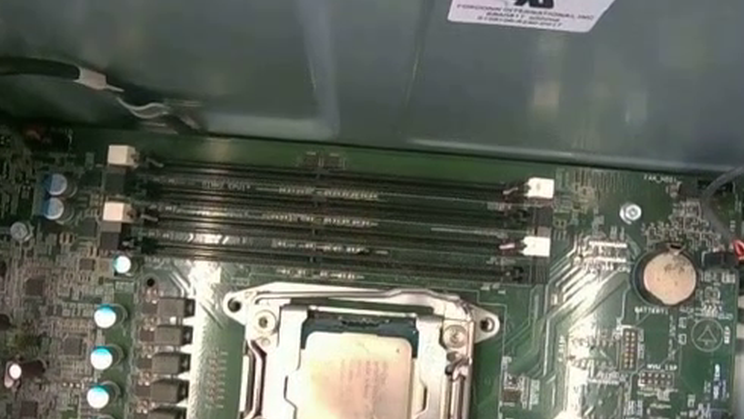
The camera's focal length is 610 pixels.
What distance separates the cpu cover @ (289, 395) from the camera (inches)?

About 8.5 in.

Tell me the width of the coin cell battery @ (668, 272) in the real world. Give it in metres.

About 0.023 m.

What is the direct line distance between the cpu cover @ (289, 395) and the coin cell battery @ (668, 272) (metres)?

About 0.146 m.

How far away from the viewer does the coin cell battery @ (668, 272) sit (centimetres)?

About 22.2 cm.

